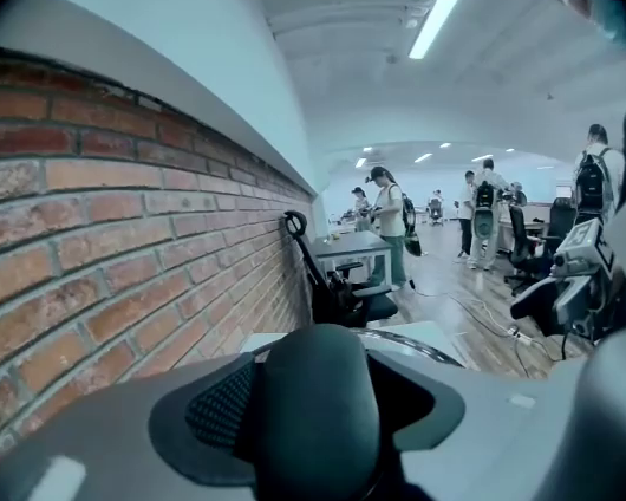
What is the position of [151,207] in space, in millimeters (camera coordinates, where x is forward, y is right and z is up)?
(280, -319, 93)

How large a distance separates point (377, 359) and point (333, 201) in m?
5.340

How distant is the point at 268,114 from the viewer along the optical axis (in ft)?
2.225

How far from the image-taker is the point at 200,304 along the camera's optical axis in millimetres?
374

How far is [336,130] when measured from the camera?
8.348 ft

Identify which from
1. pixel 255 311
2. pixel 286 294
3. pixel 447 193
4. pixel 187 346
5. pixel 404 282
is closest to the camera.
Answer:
pixel 187 346

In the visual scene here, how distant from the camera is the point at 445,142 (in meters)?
2.305

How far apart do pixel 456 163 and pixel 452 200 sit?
1.092 meters

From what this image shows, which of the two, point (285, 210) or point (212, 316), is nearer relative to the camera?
point (212, 316)

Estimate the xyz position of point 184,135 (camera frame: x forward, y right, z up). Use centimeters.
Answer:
(37.3, -33.6, 31.5)

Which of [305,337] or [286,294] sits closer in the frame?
[305,337]

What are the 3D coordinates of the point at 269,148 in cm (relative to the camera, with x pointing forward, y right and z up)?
(70.0, -18.0, 43.7)

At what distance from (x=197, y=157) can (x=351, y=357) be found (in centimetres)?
58.3

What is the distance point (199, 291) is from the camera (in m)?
0.380

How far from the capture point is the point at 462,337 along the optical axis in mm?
1228

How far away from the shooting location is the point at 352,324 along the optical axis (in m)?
1.085

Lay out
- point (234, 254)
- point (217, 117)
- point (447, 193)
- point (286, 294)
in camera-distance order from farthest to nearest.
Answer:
point (447, 193), point (286, 294), point (234, 254), point (217, 117)

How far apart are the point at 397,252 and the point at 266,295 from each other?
2.060 meters

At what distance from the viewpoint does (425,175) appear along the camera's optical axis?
448.2 centimetres

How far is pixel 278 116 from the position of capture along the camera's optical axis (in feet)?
2.792

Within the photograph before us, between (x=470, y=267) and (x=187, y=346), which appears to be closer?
(x=187, y=346)

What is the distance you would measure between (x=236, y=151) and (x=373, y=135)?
8.541 ft

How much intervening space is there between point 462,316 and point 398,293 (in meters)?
0.833
